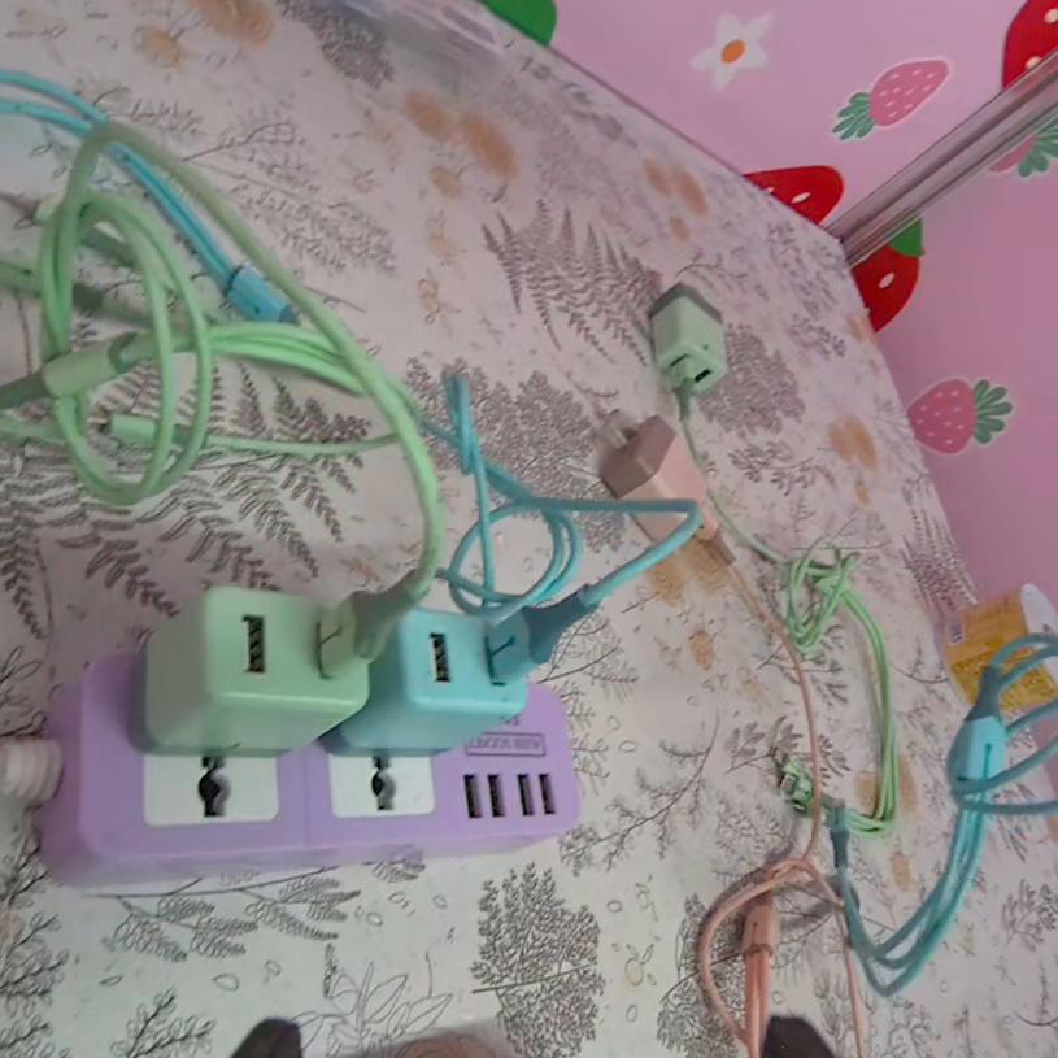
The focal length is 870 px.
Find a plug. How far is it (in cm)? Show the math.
Position in the image: (239, 693)
Edges: (143, 667), (366, 680)
Size in pixels = √((366 - 143)² + (680 - 667)²) = 223 px
True size ≈ 5.0 cm
Depth = focal length × true size / size in pixels = 870 × 5.0 / 223 = 19.5 cm
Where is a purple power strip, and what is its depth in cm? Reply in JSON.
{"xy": [508, 784], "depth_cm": 28.3}
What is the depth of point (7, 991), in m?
0.202
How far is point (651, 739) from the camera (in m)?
0.383
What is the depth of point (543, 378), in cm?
43.1
